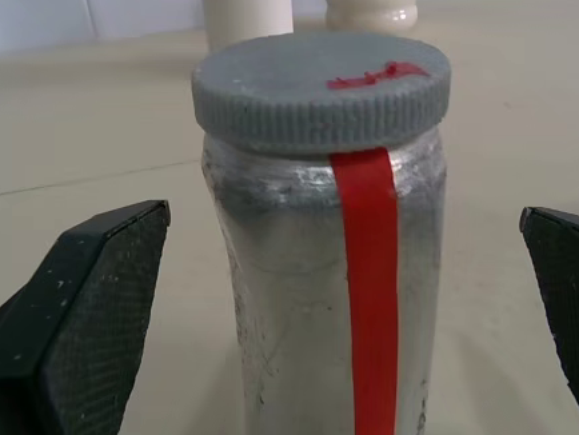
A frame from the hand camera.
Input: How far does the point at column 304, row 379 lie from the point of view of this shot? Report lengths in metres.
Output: 0.110 meters.
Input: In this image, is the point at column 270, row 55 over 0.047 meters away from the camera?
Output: Yes.
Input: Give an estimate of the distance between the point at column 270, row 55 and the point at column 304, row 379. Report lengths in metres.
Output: 0.067 meters.
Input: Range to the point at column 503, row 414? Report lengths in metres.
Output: 0.146 meters.
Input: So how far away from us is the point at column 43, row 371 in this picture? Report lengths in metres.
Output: 0.059 meters.
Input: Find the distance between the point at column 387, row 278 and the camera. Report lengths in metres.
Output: 0.096 meters.
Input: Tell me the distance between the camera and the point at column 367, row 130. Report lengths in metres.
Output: 0.083 meters.
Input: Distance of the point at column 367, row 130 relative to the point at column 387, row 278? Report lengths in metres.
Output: 0.029 meters.
